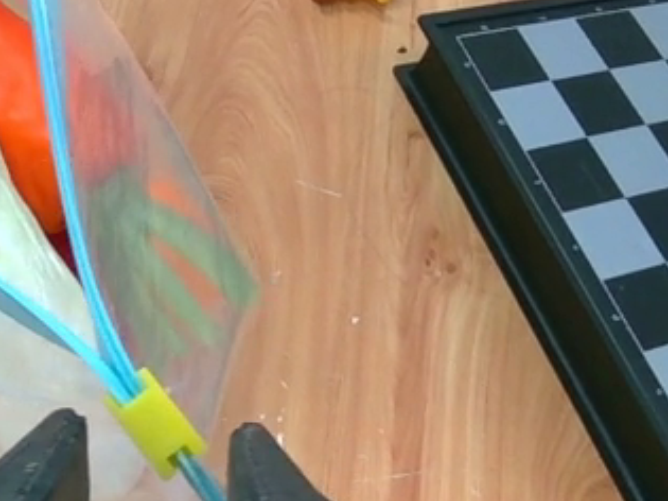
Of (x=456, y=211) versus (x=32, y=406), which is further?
(x=456, y=211)

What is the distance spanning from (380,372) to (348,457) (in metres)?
0.043

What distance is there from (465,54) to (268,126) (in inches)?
3.98

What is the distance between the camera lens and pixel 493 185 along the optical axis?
45.4 cm

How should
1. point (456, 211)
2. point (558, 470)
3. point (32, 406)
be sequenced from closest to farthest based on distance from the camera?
point (32, 406), point (558, 470), point (456, 211)

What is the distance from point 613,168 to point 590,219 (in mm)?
35

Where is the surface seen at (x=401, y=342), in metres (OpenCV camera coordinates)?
(0.029, 0.042, 0.413)

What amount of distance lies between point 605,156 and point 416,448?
0.169 metres

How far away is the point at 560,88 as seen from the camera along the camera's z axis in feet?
1.545

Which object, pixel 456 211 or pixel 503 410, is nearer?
pixel 503 410

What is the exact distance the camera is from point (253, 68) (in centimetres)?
47.4

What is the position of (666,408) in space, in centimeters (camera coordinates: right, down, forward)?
(13.2, 6.5, 38.7)

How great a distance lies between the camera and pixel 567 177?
44.0 centimetres

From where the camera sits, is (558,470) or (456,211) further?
(456,211)

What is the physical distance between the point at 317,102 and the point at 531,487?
0.213m

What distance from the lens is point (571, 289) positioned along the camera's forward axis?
408 millimetres

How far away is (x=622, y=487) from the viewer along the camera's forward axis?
1.324 feet

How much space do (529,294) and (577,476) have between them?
0.281 ft

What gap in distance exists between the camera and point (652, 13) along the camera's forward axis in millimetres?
520

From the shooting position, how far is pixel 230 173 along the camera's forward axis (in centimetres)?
43.6

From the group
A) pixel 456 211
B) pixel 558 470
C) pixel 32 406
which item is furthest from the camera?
pixel 456 211

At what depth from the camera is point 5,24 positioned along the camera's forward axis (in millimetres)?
219

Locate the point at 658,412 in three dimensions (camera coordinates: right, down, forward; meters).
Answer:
(0.128, 0.066, 0.385)
